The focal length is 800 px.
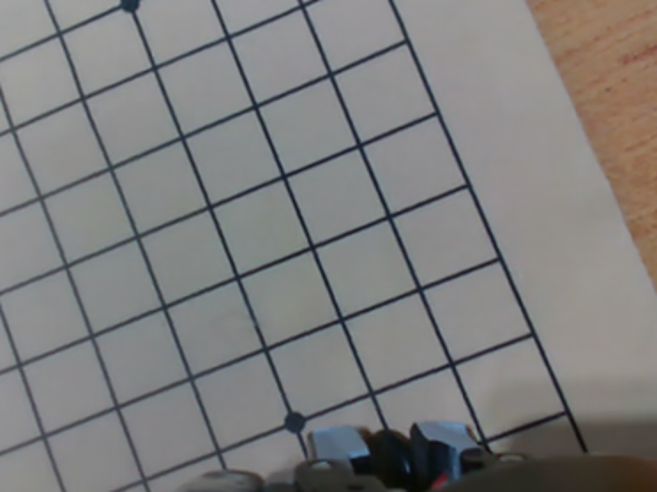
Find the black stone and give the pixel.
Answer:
(389, 457)

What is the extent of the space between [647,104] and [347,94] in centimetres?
8.3

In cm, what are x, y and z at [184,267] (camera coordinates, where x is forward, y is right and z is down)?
(23.4, -4.3, 0.6)

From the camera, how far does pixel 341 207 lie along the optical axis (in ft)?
0.767

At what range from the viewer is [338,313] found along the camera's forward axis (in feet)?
0.760

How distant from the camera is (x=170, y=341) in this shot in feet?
0.760

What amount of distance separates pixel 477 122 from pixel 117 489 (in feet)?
0.489

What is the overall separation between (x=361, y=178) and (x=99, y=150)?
7.9 cm

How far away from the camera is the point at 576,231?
0.231 meters

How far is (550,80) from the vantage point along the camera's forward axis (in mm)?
235

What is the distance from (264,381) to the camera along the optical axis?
0.230m

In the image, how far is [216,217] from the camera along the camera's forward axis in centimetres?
23.5

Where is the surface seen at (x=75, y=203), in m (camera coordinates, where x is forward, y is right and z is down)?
(0.236, -0.077, -0.013)

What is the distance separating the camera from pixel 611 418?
226mm

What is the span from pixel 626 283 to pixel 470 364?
4.7 centimetres
